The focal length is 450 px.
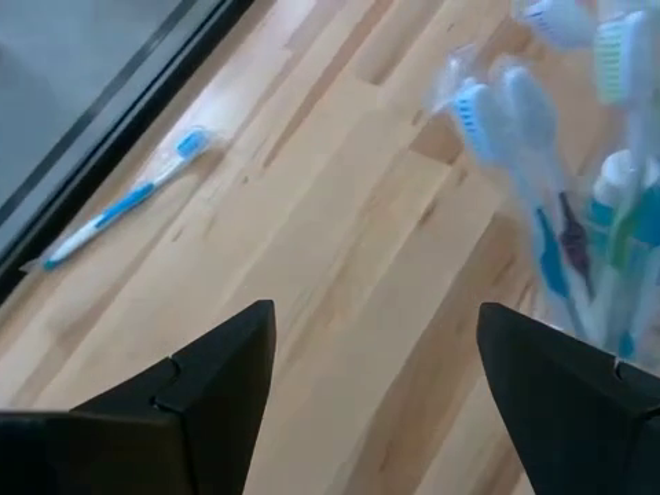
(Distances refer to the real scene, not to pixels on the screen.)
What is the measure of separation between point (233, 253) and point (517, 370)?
0.963 ft

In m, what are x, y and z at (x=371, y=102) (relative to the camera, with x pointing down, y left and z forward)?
(-0.124, -0.036, 0.383)

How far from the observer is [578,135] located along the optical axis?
1.062 ft

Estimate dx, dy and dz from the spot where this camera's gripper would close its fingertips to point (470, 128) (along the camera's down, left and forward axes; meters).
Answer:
(-0.063, -0.039, 0.050)

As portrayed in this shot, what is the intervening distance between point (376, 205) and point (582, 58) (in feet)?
0.660

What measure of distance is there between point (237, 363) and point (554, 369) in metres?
0.054

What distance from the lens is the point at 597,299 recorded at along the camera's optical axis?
210mm

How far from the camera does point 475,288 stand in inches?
11.76

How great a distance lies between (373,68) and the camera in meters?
0.397

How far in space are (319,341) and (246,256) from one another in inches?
3.62

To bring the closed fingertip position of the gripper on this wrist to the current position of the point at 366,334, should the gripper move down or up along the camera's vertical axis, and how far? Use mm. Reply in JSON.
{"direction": "down", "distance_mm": 40}

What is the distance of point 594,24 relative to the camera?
0.164 metres

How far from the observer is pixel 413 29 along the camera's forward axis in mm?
403

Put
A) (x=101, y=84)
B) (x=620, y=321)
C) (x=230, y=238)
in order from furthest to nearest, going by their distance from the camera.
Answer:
1. (x=101, y=84)
2. (x=230, y=238)
3. (x=620, y=321)

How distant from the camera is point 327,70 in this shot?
410 mm

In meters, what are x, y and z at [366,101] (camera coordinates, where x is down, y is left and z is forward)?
(-0.126, -0.032, 0.385)

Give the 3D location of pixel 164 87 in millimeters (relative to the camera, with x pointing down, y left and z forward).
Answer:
(-155, 160, 432)

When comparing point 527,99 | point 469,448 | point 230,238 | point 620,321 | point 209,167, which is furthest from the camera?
point 209,167

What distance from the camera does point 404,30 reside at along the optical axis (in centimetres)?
40.5

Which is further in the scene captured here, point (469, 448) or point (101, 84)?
point (101, 84)

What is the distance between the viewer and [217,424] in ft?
0.230

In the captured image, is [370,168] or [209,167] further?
[209,167]

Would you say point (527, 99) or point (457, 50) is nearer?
point (527, 99)

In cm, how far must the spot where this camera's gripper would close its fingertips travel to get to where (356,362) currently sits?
19.7

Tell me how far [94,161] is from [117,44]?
1.891m

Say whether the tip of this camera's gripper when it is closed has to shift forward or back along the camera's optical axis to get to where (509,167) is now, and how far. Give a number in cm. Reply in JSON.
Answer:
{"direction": "forward", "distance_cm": 5.5}

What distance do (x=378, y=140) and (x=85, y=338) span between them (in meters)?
0.284
